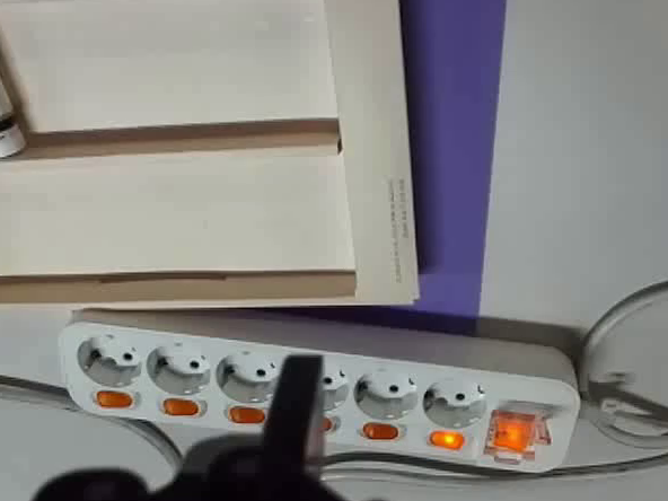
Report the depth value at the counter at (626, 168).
Roughly 45.1 cm.
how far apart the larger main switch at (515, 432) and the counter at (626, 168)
Around 17.3 cm, point to point.
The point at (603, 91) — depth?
Estimated at 43.3 cm.
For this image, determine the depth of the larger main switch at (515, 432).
The camera is 50.0 cm from the larger main switch at (515, 432).
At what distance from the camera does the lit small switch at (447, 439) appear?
Maybe 50.6 cm.
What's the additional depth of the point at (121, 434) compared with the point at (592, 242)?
Roughly 10.3 cm.
